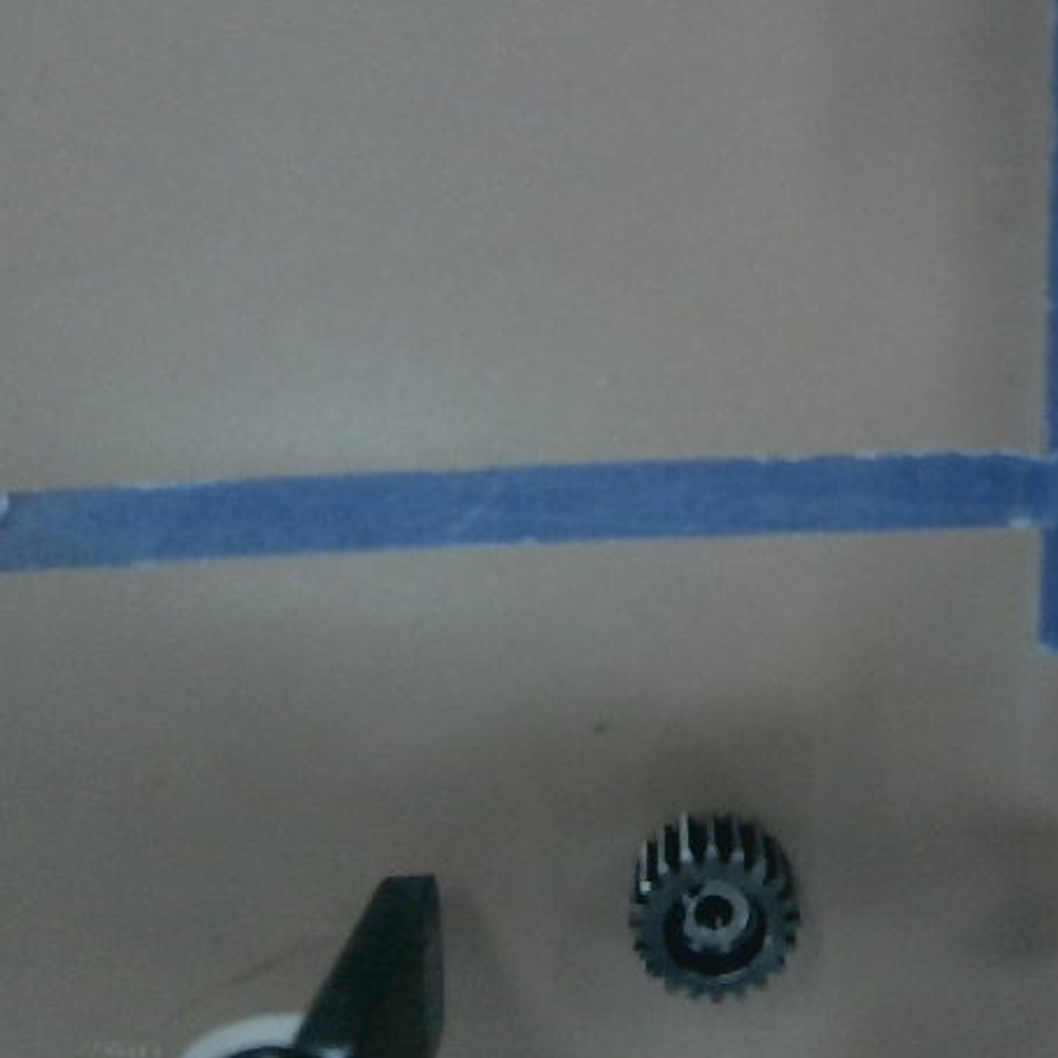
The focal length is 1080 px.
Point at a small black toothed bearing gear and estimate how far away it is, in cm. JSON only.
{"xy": [712, 912], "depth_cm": 14.0}
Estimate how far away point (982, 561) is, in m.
0.14
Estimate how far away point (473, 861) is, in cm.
14.4
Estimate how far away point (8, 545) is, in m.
0.14
